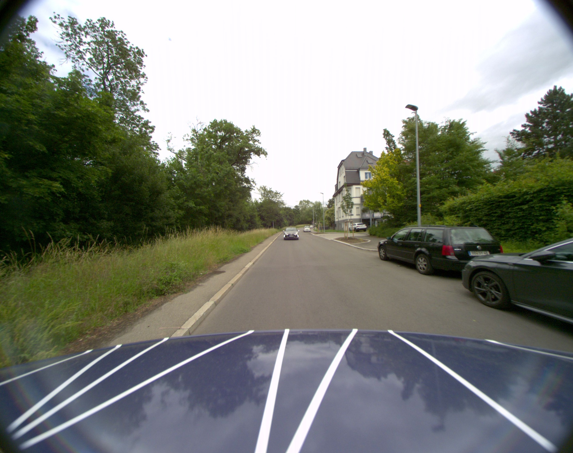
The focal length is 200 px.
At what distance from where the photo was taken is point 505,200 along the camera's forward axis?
750cm

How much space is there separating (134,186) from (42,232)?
4.39 meters

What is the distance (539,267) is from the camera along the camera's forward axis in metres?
2.81

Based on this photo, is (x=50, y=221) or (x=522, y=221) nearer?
(x=522, y=221)

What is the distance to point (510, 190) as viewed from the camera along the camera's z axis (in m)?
7.70

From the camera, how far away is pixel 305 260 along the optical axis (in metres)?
9.35

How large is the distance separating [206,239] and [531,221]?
13.2 meters

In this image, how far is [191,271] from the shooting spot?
6.02m

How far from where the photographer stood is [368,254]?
10728 mm

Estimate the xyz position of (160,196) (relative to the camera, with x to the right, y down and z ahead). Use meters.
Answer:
(-8.62, -2.16, 13.69)

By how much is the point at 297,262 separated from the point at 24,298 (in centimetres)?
733

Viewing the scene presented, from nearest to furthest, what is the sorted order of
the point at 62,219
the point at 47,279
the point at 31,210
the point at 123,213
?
the point at 47,279 < the point at 31,210 < the point at 62,219 < the point at 123,213

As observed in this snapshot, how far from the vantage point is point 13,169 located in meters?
6.85

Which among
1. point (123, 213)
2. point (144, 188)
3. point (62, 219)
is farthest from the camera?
point (123, 213)

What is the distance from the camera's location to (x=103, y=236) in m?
11.7

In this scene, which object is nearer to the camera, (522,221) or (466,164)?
(522,221)

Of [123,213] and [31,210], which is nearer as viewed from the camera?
[31,210]

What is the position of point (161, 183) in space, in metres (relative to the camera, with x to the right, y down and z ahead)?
(-9.10, -3.24, 14.48)

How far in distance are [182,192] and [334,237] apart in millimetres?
17364

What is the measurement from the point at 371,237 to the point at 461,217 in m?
12.1

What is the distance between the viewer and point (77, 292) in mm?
3573

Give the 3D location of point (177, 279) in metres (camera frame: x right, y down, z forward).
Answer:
(-2.63, 1.21, 4.82)

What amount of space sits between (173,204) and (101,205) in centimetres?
566
